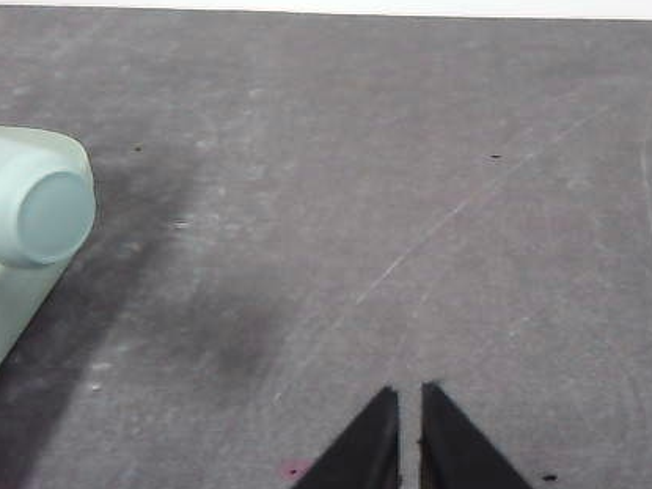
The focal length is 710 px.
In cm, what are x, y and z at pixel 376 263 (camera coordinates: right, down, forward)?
(2.5, 0.9, 35.3)

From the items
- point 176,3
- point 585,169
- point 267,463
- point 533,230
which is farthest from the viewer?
point 176,3

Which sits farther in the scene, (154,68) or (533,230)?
(154,68)

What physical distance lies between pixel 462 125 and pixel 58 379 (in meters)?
0.302

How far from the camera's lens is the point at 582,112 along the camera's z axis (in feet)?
1.613

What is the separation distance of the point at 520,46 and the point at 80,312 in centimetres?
44.2

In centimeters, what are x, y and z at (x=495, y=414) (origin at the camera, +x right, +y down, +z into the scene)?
(6.5, 6.6, 26.9)

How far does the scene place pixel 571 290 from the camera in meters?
0.329

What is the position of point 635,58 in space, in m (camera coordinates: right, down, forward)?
(0.262, -0.158, 0.578)

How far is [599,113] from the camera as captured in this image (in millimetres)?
489

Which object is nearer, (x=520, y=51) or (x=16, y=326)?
(x=16, y=326)

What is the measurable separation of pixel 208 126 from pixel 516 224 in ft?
0.724

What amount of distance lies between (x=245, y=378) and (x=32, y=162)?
135mm

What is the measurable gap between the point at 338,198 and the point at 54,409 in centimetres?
18.5

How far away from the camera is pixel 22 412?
282mm

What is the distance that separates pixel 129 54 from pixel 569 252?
1.328 ft

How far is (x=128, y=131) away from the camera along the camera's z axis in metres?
0.481

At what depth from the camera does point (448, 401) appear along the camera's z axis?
4.44 inches

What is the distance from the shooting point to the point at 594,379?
0.281 meters

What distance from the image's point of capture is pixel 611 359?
0.950ft

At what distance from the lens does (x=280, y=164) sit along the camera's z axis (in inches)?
17.29

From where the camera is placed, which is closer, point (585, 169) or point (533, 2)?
point (585, 169)

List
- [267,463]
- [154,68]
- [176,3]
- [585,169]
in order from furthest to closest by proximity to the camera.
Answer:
1. [176,3]
2. [154,68]
3. [585,169]
4. [267,463]
